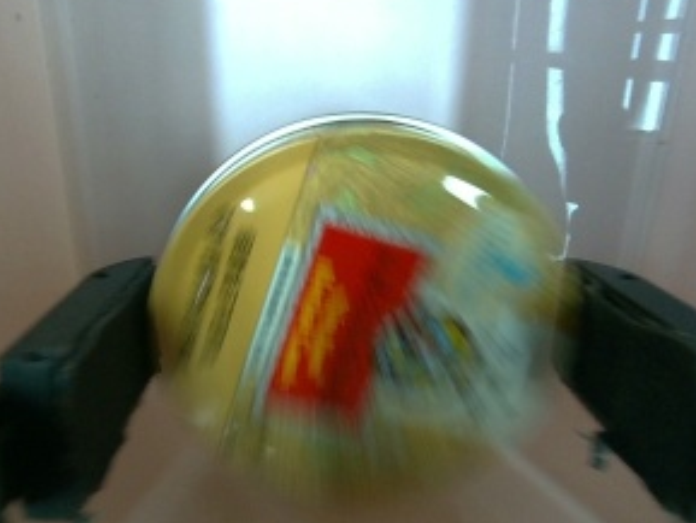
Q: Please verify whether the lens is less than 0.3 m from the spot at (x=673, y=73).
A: Yes.
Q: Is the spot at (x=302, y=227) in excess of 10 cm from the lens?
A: No.
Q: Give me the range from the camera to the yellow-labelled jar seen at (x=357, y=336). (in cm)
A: 7 cm.
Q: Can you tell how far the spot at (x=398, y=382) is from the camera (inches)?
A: 3 in.
